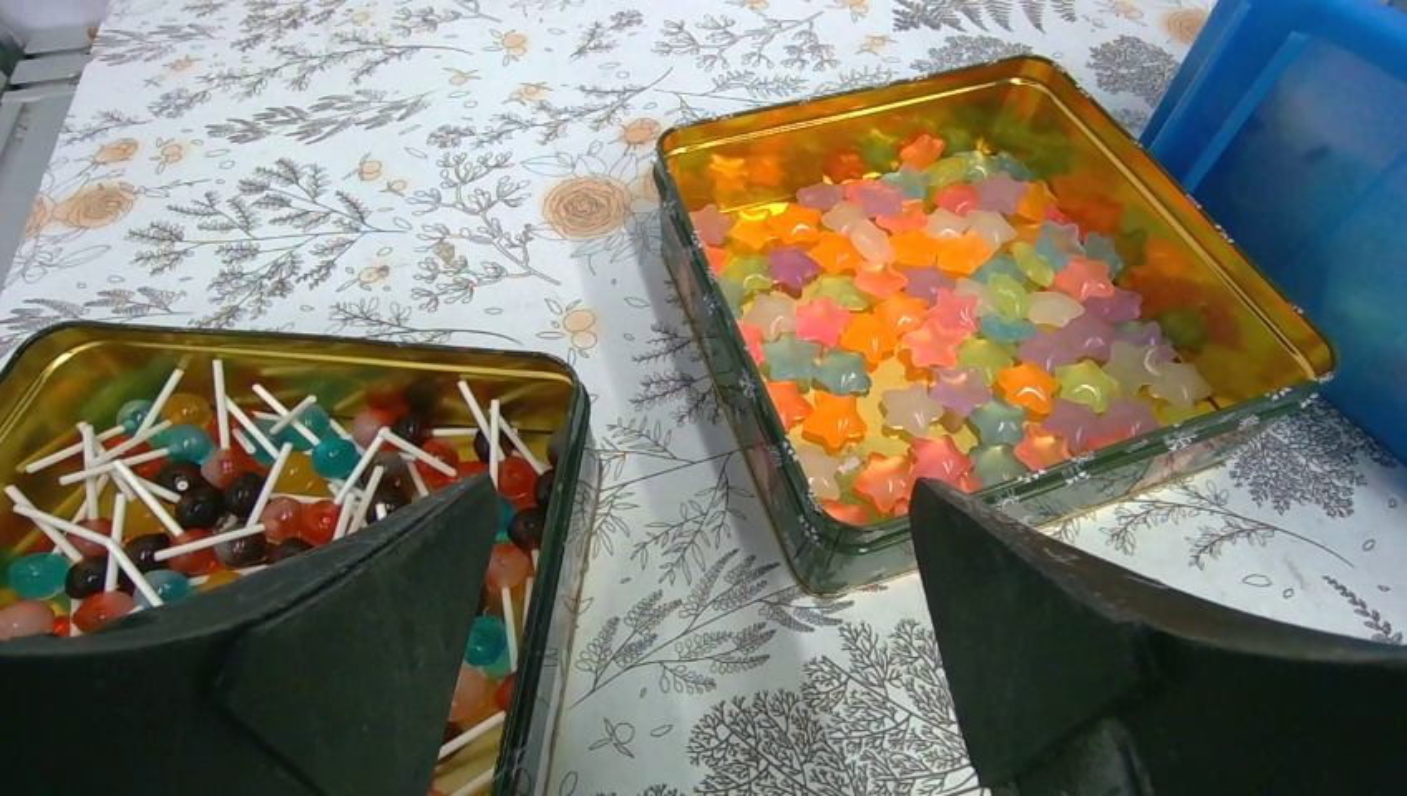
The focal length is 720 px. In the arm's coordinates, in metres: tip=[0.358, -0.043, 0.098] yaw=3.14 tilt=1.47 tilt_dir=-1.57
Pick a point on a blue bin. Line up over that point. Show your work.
Blue bin: at (1276, 128)
Going straight down, the gripper lands at: (701, 623)
Offset right in the image ≈ 0.191 m
Offset up in the image ≈ 0.139 m
Image right, in the arm's axes = (cos(yaw), sin(yaw)) = (cos(3.14), sin(3.14)) = (-1.000, 0.002)
Image up, in the arm's axes = (-sin(yaw), cos(yaw)) = (-0.002, -1.000)
Move = offset right × image right + offset up × image up = 0.191 × (-1.000, 0.002) + 0.139 × (-0.002, -1.000) = (-0.191, -0.139) m
New position = tip + move = (0.358, -0.043) + (-0.191, -0.139) = (0.167, -0.182) m
Distance to move = √((-0.191)² + (-0.139)²) = 0.236 m
Already lined up (within 0.02 m)? 0.236 ≥ 0.02, so no
